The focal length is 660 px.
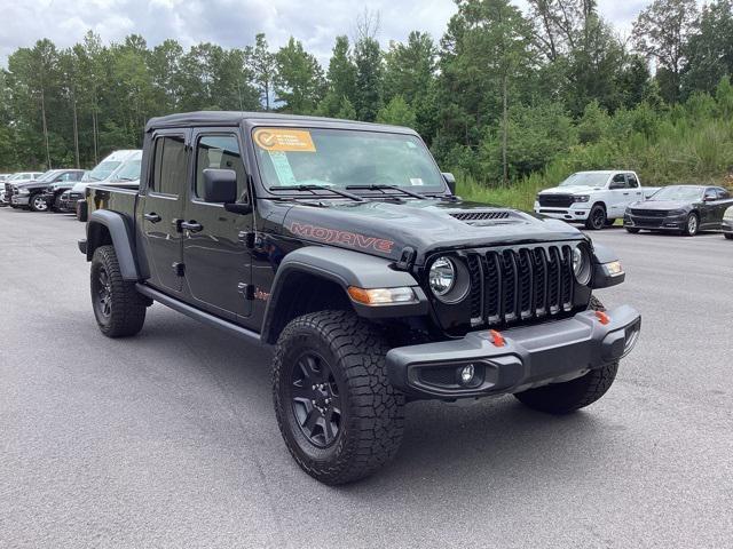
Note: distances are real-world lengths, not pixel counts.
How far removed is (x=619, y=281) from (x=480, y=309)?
3.62ft

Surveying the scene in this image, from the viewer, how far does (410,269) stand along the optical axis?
10.5 ft

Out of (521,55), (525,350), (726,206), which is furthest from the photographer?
(521,55)

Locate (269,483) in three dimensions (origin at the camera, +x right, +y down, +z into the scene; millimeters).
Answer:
(-497, 1073, 3406)

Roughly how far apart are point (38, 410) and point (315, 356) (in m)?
2.26

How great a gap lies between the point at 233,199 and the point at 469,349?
182 cm

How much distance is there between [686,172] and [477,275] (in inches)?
1095

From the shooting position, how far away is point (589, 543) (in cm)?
284

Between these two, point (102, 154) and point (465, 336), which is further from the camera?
point (102, 154)

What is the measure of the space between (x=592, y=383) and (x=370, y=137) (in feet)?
7.56

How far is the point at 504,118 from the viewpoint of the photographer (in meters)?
33.5

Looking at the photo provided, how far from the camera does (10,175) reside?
40.6 metres

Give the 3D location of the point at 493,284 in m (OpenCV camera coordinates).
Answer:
(0.64, 0.05, 3.34)

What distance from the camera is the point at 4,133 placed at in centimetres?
7112

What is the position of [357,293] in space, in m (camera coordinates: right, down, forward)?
(-0.04, 0.09, 3.09)

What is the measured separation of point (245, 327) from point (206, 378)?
1.08m

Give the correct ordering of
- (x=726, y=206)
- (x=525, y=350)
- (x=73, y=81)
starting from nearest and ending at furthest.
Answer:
(x=525, y=350) → (x=726, y=206) → (x=73, y=81)

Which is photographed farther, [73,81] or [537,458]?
[73,81]

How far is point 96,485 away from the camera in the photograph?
11.1 feet

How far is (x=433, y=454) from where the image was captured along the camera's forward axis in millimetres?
3783

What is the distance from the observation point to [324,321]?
3.35 m

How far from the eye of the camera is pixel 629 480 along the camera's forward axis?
343cm

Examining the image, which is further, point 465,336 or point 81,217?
point 81,217
